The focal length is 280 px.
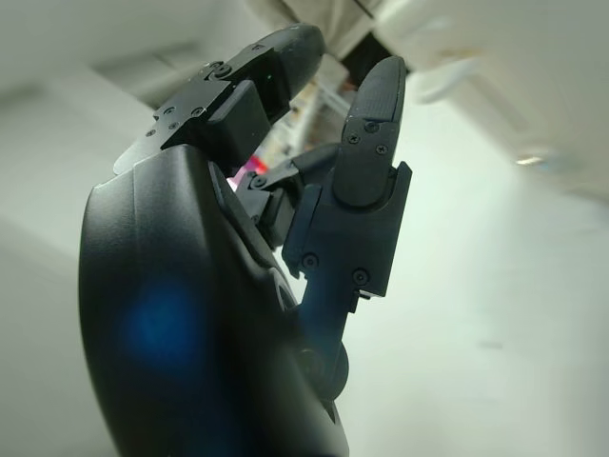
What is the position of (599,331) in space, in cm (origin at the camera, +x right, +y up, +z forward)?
(14.0, -5.1, 12.6)

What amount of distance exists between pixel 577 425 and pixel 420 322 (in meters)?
0.114

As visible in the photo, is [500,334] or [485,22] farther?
[500,334]

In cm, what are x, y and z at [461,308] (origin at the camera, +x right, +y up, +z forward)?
(11.7, -6.2, 20.0)

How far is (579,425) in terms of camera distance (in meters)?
0.114

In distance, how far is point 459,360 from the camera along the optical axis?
181 millimetres

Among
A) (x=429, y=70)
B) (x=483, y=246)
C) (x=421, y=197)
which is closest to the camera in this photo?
(x=429, y=70)

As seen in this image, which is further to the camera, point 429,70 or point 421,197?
point 421,197

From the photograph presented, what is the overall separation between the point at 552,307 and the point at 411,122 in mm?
366

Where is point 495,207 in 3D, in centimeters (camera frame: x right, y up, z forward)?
(15.6, 1.1, 22.1)

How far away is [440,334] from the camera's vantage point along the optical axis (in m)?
0.204

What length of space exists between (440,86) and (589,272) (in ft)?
0.405

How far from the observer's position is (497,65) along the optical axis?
0.118 meters

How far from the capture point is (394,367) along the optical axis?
0.226 m

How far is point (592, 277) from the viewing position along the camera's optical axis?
13.9cm

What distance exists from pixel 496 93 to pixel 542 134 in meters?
0.032

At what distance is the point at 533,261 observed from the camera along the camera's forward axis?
0.562ft

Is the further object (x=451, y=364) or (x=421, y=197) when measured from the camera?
(x=421, y=197)

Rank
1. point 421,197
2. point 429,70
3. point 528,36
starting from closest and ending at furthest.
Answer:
point 528,36
point 429,70
point 421,197

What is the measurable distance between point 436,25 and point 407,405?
227 mm

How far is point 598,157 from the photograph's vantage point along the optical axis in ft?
0.410

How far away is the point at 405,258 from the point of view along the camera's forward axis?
0.946ft

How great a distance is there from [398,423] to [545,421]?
0.319 ft
